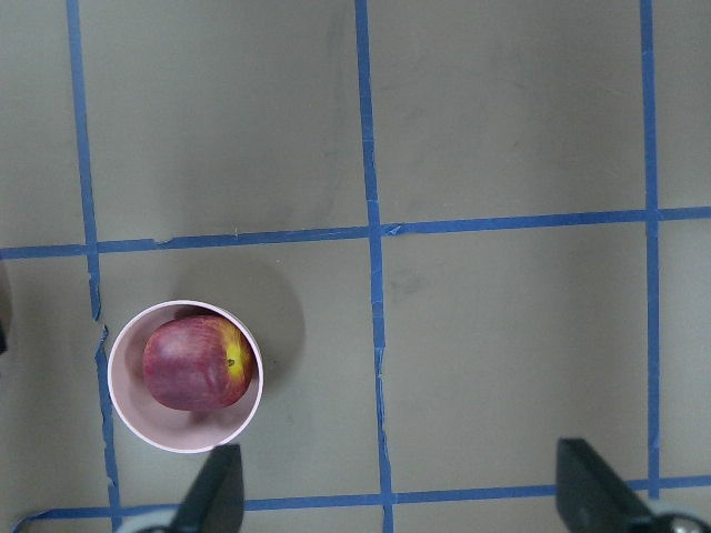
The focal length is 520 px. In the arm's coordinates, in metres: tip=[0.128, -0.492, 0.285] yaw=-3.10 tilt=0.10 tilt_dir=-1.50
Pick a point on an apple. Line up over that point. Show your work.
Apple: at (198, 360)
Spot straight below the gripper: (376, 332)
Gap right in the image ≈ -0.129 m
Gap up in the image ≈ -0.008 m
Image right, in the arm's axes = (cos(yaw), sin(yaw)) = (cos(-3.10), sin(-3.10)) = (-0.999, -0.042)
Image up, in the arm's axes = (-sin(yaw), cos(yaw)) = (0.042, -0.999)
Move = gap right · image right + gap up · image up = -0.129 · (-0.999, -0.042) + (-0.008) · (0.042, -0.999) = (0.129, 0.013) m
Target = tip + move = (0.128, -0.492) + (0.129, 0.013) = (0.257, -0.479) m
Length of the move = √(0.129² + 0.013²) = 0.130 m
Lined up already (within 0.02 m)? 0.130 ≥ 0.02, so no
